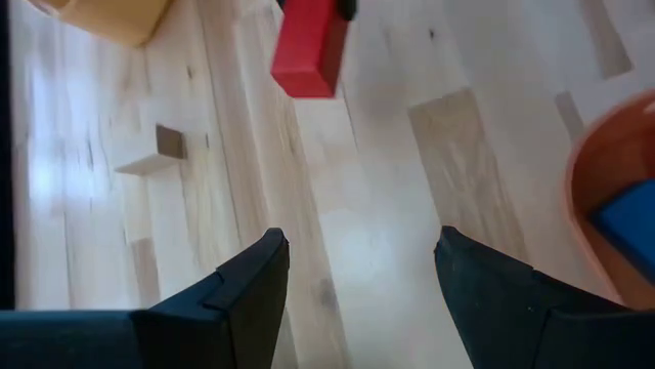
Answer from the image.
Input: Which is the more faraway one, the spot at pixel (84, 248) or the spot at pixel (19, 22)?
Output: The spot at pixel (19, 22)
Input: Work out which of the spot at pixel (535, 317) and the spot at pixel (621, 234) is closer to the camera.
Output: The spot at pixel (535, 317)
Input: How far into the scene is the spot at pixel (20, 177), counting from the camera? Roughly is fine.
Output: 0.42 meters
